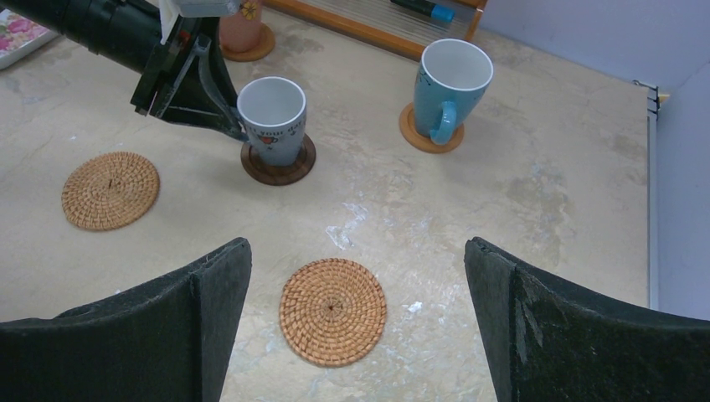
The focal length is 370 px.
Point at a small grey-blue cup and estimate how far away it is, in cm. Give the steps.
Location: (450, 62)
Edge pixels: (418, 131), (471, 44)
Size in pixels = √((471 - 418)² + (131 - 44)²) = 102 px
Physical size ≈ 11.7 cm
Distance from the camera = focal length · physical size / size in pixels = 370 · 11.7 / 102 = 42.4 cm
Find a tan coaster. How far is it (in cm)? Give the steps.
Location: (333, 307)
Edge pixels: (333, 259), (333, 366)
Size in pixels = 366 - 259 = 107 px
Physical size ≈ 10.5 cm
Distance from the camera = focal length · physical size / size in pixels = 370 · 10.5 / 107 = 36.3 cm
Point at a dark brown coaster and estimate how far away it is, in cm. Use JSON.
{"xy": [270, 175], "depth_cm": 42.6}
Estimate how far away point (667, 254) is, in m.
0.453
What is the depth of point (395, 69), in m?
0.544
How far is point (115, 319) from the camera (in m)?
0.069
